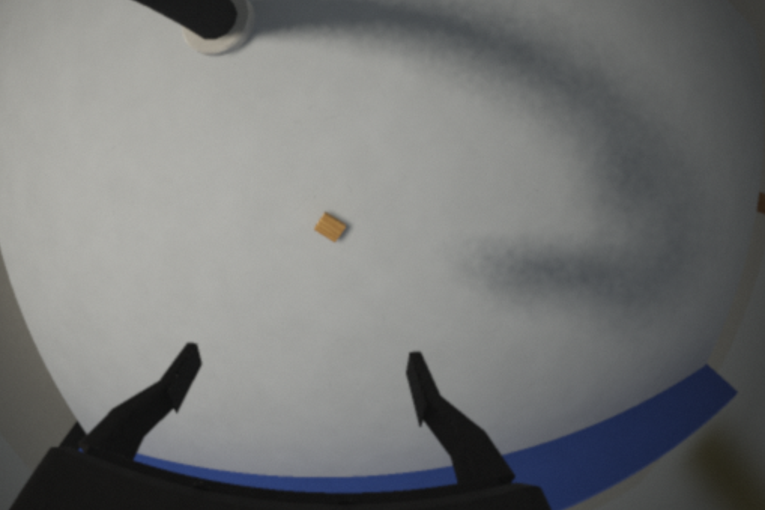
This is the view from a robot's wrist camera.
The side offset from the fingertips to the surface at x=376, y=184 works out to six centimetres to the right.
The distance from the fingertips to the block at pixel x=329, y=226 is twenty-seven centimetres.
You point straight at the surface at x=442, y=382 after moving nineteen centimetres to the right and twenty-nine centimetres down.
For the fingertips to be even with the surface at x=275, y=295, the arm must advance twenty-eight centimetres.
